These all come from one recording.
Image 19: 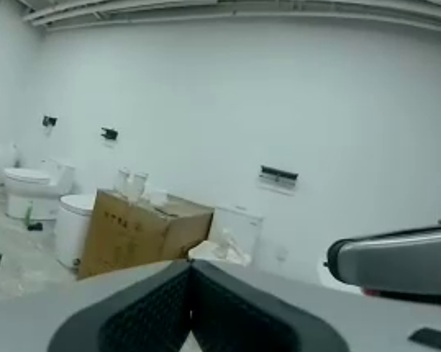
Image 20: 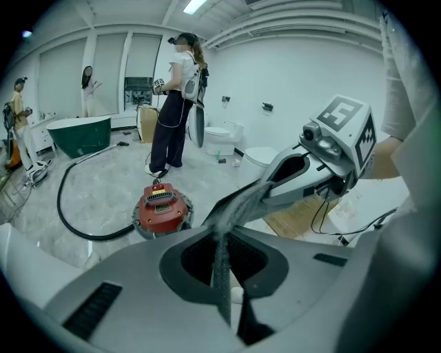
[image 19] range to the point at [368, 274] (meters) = 0.13
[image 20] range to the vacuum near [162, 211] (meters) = 0.38
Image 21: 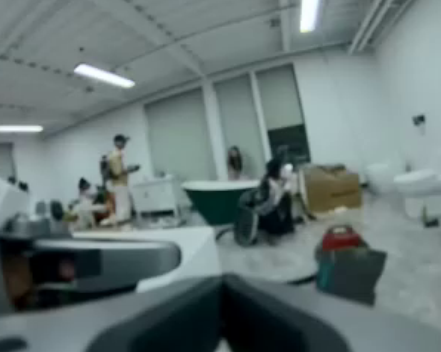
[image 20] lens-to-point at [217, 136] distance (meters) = 1.63
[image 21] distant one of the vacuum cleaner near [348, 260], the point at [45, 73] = point at [45, 73]
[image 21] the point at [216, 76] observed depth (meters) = 4.28
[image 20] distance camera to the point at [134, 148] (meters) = 1.47
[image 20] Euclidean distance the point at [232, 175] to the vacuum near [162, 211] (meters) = 1.21
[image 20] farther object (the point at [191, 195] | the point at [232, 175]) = point at [232, 175]
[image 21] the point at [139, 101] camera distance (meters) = 4.75
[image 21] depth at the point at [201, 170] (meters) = 4.67
